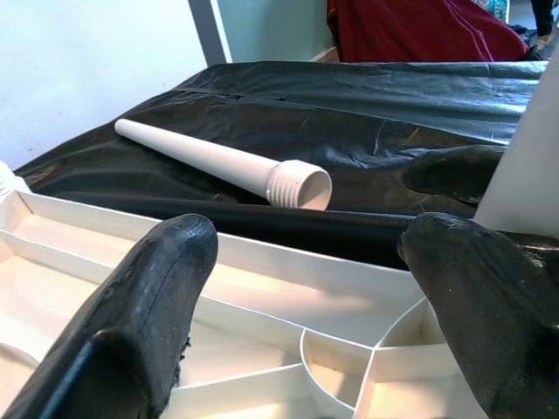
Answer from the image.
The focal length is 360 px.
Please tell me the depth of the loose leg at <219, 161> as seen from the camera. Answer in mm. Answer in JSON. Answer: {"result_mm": 309}
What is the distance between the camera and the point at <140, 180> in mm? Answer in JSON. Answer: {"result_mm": 335}
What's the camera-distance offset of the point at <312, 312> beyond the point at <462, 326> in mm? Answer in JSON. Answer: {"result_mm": 100}
